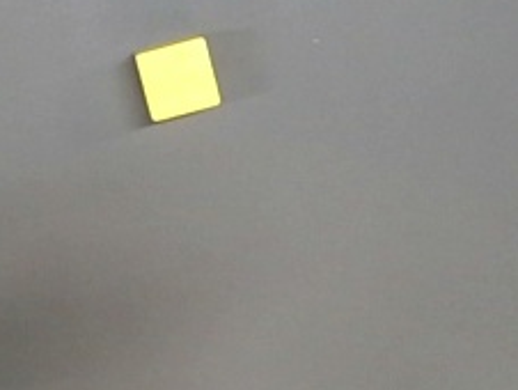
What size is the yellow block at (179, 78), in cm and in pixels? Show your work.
Actual size ≈ 5.0 cm
Edge pixels: (142, 88), (211, 70)
Apparent size = √((211 − 142)² + (88 − 70)²) = 71 px
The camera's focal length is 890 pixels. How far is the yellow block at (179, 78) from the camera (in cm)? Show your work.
Distance = focal length × actual size ÷ apparent size = 890 × 5.0 ÷ 71 = 62.7 cm
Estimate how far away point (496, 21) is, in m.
0.671
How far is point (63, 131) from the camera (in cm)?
66.9
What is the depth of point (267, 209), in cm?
68.3
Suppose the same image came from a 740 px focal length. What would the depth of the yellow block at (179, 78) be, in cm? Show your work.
Distance = focal length × actual size ÷ apparent size = 740 × 5.0 ÷ 71 = 52.1 cm
